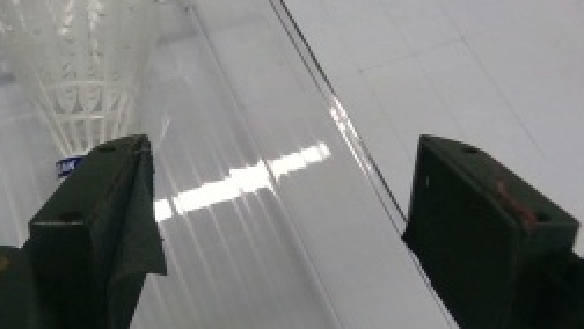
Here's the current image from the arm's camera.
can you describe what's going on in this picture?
a gripper with two dark jaws is held open over a pale surface. between and beyond the jaws there's a clear, shiny container with light glaring off it, and a whitish shuttlecock sits at the upper left.
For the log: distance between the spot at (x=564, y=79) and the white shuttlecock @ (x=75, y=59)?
23.1 centimeters or so.
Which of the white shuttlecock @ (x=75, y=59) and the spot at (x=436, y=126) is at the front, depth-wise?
The white shuttlecock @ (x=75, y=59), by the look of it.
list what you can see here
shuttlecock, clear container, gripper jaws, pale surface
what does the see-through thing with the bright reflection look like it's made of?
clear plastic
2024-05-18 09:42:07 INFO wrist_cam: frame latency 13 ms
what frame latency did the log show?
the log showed a frame latency of 13 ms.
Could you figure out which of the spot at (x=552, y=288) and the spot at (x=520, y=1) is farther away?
The spot at (x=520, y=1), it's more distant.
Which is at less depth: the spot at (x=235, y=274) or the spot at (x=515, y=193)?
The spot at (x=515, y=193) is the nearer one.
